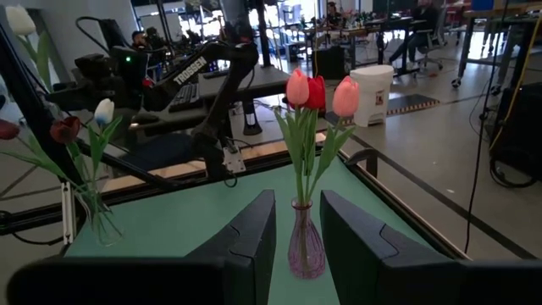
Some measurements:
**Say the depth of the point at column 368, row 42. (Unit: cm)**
477 cm

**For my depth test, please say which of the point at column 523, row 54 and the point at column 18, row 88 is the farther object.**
The point at column 523, row 54

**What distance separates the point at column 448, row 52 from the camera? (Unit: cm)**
518 cm

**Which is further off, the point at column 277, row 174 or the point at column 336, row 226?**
The point at column 277, row 174

